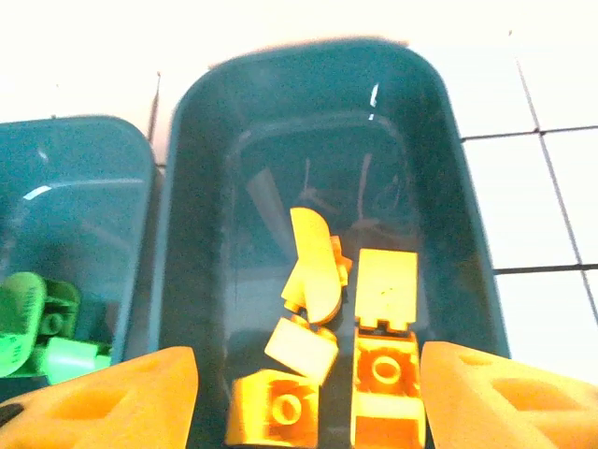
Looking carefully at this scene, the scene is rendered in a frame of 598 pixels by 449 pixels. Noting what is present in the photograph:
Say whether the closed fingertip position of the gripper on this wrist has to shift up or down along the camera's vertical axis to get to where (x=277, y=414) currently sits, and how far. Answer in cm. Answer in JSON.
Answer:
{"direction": "down", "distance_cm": 5.2}

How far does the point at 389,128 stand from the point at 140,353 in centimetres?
21.3

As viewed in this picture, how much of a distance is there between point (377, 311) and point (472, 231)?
63mm

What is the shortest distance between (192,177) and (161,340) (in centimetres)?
10.3

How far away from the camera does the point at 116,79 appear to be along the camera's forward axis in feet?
1.07

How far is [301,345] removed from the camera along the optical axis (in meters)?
0.18

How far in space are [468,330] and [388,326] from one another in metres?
0.04

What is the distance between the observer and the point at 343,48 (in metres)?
0.23

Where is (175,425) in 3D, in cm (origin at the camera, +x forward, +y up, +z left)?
(8.0, -4.3, 2.7)

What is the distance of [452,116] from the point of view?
0.20 meters

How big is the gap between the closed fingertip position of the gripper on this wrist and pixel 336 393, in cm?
13.6

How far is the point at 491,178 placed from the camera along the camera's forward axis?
0.836 feet

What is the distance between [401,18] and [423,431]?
0.922 feet

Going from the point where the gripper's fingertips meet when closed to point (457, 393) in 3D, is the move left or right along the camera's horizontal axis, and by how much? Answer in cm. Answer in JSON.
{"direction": "right", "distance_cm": 2.9}

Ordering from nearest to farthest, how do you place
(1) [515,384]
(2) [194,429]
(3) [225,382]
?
1. (1) [515,384]
2. (2) [194,429]
3. (3) [225,382]

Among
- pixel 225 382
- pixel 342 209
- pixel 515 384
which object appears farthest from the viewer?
pixel 342 209

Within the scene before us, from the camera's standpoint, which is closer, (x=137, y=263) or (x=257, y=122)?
(x=137, y=263)

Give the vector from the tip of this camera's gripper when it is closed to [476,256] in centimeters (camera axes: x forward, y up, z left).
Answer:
(7.9, 2.1, -8.2)

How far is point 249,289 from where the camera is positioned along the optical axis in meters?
0.24

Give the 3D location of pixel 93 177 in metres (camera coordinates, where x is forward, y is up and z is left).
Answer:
(0.283, 0.039, 0.158)

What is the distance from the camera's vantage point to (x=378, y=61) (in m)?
0.23

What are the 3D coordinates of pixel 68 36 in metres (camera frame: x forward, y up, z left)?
(0.291, 0.153, 0.183)

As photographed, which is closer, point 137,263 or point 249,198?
point 137,263

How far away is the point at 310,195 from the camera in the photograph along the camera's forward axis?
26.3 centimetres

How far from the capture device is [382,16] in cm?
28.1

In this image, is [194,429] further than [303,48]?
No

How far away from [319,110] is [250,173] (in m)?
0.07
